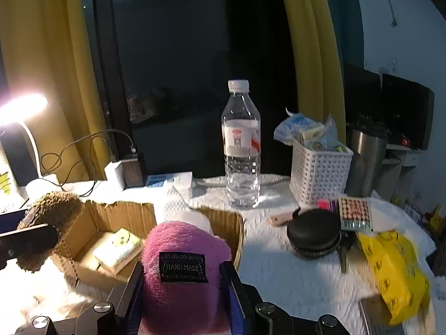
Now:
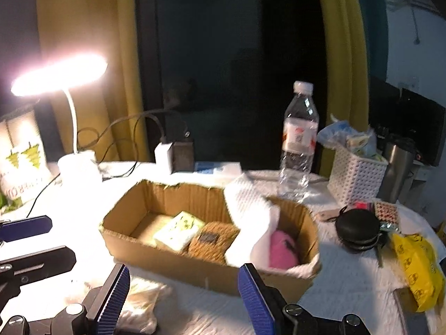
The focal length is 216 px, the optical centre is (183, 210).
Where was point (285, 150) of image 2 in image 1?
[226, 154]
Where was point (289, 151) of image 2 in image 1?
[230, 155]
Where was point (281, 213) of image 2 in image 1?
[213, 224]
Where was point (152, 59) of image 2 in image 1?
[114, 76]
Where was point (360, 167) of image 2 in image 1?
[318, 162]
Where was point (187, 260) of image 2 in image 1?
[103, 276]
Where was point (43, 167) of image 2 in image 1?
[14, 193]
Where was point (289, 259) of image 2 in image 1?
hidden
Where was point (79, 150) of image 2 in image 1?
[44, 174]
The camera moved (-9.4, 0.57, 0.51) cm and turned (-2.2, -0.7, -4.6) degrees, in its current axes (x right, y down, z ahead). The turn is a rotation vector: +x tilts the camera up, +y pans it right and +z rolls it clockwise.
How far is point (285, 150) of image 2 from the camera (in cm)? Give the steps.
Same point in image 1: (226, 154)
Lens distortion: too large to triangulate
Estimated depth ≈ 33.7 cm
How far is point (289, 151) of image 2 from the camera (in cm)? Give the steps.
Same point in image 1: (230, 155)
Lens distortion: too large to triangulate
Estimated depth ≈ 32.9 cm
